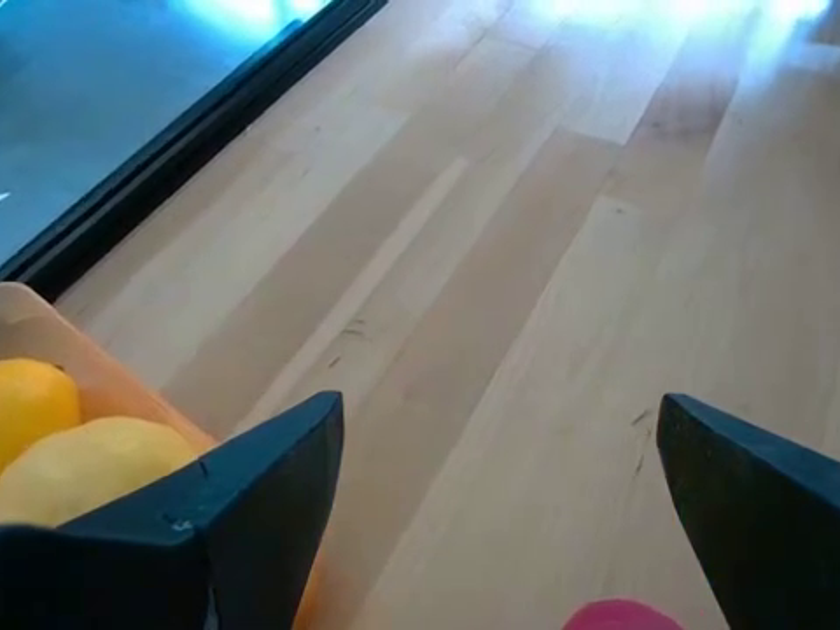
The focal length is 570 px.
Work out how far left or right the lemon near (100, 461) is from the claw. Answer in metres. Format: JSON Positive means right. Answer: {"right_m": -0.136}
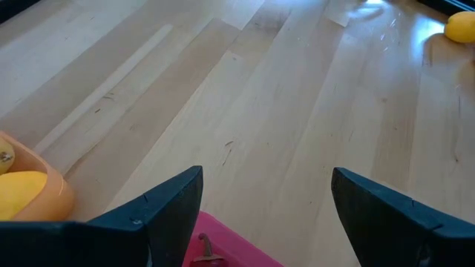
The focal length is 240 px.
Work out how far left or right the yellow lemon near (22, 184) is from the claw. Answer in metres. Format: JSON Use signs: + is right. Answer: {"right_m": -0.164}
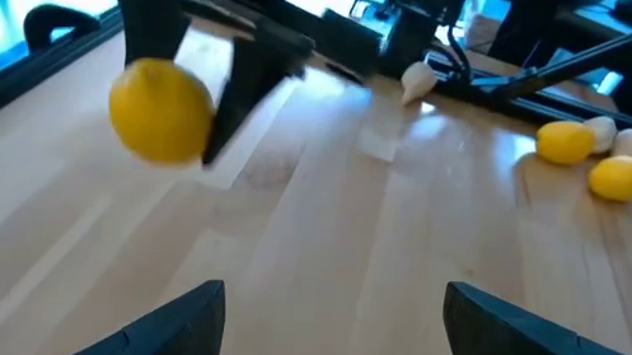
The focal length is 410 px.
Work out how far left or right the yellow lemon near (160, 103) is from the claw. Answer in metres. Format: JSON Count right as positive. Answer: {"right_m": -0.078}
